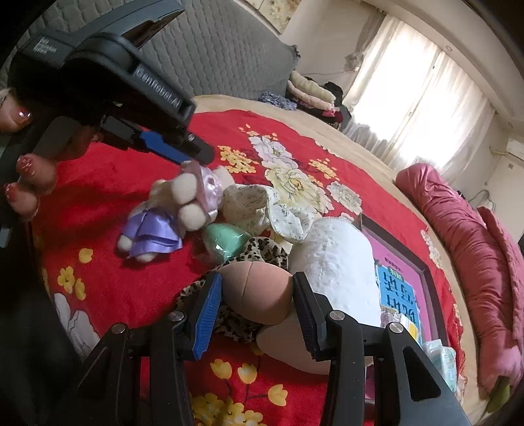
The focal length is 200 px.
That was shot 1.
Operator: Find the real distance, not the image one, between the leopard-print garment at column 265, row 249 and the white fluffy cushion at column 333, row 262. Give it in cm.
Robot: About 5.9 cm.
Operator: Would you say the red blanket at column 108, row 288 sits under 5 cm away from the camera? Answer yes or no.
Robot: No.
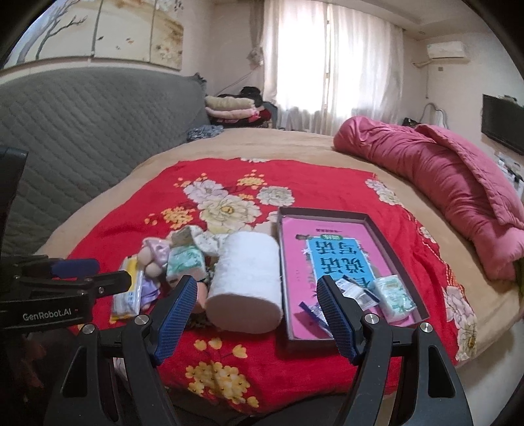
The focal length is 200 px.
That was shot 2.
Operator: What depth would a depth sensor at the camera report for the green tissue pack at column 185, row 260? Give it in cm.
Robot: About 25.0 cm.
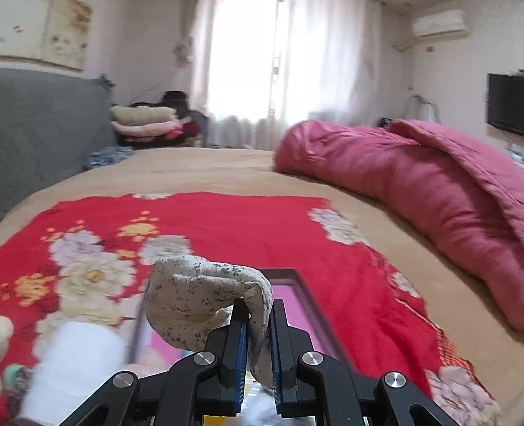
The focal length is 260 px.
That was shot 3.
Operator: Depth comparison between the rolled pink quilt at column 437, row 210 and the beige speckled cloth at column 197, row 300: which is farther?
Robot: The rolled pink quilt.
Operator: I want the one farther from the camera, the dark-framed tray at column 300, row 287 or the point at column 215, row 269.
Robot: The dark-framed tray at column 300, row 287.
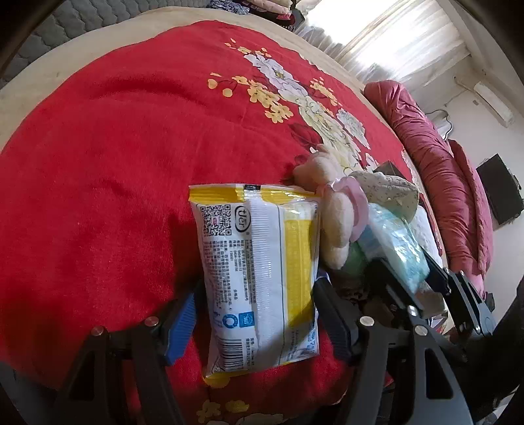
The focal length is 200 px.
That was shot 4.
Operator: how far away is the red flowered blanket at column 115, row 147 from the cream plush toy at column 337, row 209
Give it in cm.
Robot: About 14.7 cm.
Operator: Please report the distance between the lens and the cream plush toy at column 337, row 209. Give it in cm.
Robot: About 10.1 cm.
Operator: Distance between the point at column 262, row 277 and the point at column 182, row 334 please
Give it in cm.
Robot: About 4.6 cm.
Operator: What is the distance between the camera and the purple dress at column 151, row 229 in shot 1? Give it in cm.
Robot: About 15.1 cm.
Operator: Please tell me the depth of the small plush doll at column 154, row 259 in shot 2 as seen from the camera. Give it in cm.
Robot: About 27.9 cm.
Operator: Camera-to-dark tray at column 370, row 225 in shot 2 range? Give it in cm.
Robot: About 42.7 cm.
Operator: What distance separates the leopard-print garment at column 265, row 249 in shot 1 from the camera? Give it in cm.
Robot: About 17.1 cm.
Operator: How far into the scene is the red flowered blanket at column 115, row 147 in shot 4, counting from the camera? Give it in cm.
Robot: About 10.2 cm.
